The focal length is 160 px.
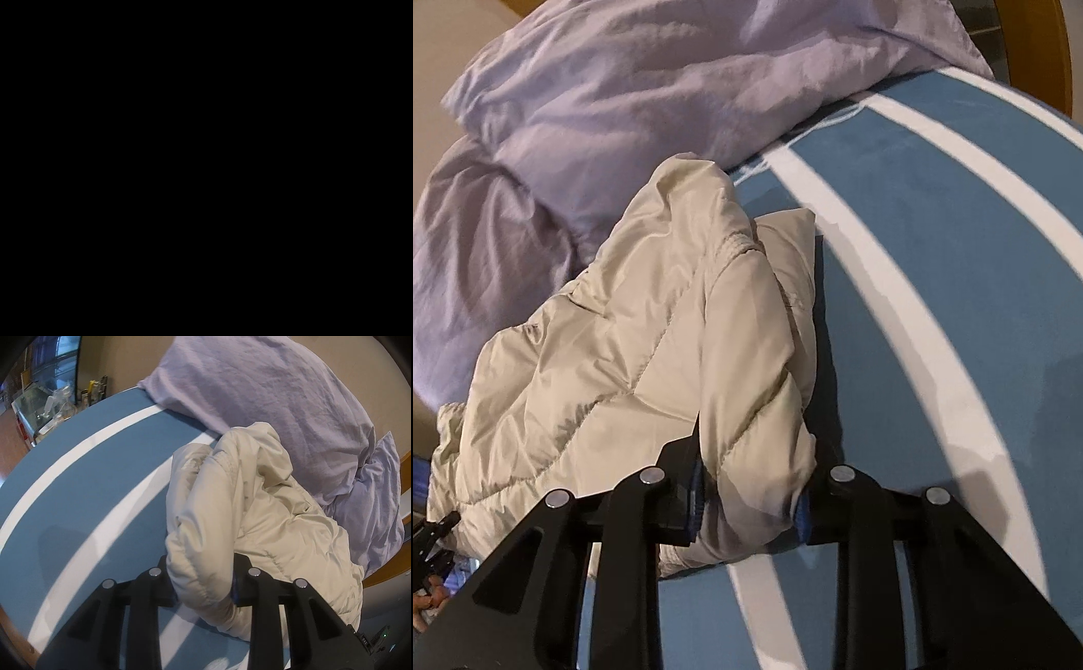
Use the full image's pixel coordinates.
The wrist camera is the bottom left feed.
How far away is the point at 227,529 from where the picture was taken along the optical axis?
0.083 m

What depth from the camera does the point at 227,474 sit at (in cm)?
9.8

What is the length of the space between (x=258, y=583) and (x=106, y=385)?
889 mm

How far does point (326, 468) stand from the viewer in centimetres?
29.0

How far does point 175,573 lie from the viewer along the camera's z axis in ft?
0.231

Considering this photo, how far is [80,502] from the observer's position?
5.98 inches

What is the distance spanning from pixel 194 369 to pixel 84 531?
352 millimetres

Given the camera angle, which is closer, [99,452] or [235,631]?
[235,631]

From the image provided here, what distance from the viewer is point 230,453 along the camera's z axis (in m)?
0.108

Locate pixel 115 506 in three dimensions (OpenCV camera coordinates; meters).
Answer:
(-0.109, 0.004, 0.171)

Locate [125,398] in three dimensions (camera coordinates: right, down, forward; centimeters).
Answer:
(-17.9, -23.8, 26.6)

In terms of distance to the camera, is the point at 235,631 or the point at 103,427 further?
the point at 103,427

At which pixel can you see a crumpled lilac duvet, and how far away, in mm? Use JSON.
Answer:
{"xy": [270, 395], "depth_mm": 238}

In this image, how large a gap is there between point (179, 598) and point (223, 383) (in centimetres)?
34.3

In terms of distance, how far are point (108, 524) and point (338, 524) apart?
1.927 ft

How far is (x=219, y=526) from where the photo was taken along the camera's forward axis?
0.261 ft

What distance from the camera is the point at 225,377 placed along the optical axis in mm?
239

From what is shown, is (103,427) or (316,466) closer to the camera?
(103,427)

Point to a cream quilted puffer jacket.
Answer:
(260, 521)
